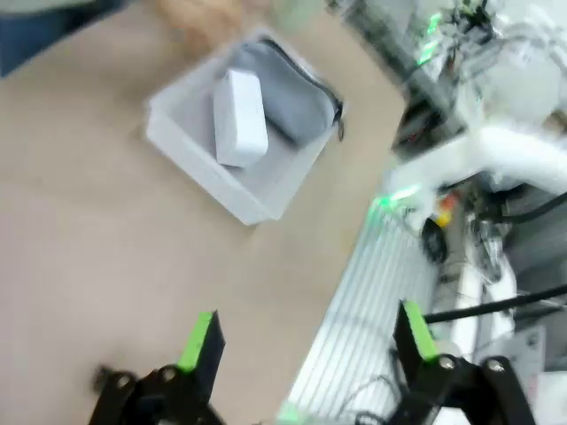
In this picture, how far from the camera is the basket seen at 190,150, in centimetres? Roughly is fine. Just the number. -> 37
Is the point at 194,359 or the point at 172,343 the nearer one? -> point at 194,359
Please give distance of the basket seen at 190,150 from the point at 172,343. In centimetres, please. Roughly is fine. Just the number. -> 23
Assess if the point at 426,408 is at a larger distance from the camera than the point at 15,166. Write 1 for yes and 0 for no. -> 0
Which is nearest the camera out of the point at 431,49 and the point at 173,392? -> point at 173,392
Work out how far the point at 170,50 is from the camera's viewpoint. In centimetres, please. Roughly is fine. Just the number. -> 46
